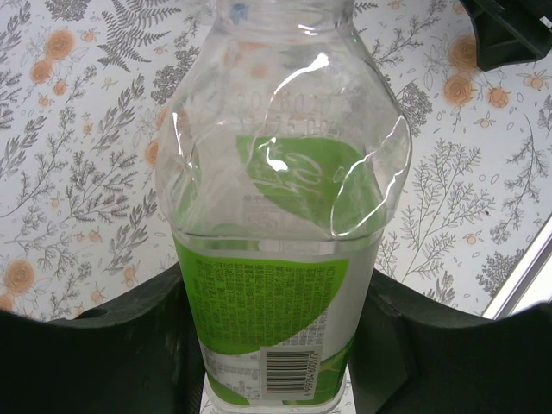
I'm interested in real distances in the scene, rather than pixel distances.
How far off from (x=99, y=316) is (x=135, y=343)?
0.034 ft

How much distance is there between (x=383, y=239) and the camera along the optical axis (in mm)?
339

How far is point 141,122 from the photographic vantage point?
0.40m

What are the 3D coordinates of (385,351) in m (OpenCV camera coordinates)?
(0.026, 0.033, 0.076)

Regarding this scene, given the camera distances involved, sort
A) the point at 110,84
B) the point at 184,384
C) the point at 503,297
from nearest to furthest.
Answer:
the point at 184,384, the point at 503,297, the point at 110,84

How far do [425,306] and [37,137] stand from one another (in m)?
0.48

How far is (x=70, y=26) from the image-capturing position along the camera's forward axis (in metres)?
0.43

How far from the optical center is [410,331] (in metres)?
0.06

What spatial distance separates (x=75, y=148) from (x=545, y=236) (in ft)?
1.69

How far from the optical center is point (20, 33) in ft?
1.44

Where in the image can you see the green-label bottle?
[276, 216]

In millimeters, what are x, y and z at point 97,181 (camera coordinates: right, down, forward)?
(-206, -31, 396)

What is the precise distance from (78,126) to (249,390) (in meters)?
0.41

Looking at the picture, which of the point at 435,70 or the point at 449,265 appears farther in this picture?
the point at 435,70

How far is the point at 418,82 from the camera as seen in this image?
1.155 ft

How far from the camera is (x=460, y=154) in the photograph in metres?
0.34

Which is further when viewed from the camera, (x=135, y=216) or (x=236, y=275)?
(x=135, y=216)

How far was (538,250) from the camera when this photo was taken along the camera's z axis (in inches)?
12.45
